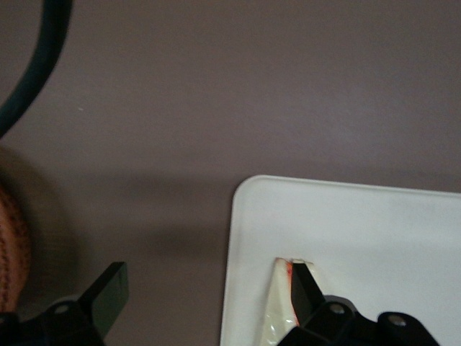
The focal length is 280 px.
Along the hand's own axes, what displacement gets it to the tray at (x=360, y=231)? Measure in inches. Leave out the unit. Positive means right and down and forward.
(6.4, 1.5, 6.2)
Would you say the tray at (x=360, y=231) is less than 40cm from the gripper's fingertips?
yes
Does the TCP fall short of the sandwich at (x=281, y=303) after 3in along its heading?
yes
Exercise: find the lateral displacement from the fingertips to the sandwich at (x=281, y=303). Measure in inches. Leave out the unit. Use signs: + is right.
2.8
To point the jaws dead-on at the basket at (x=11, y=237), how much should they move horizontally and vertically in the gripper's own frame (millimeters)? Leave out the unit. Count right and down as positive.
(-220, 33)
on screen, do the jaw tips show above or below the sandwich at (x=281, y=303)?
above
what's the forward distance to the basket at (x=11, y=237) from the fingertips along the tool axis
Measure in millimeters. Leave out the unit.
126
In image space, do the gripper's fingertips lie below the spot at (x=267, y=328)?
no
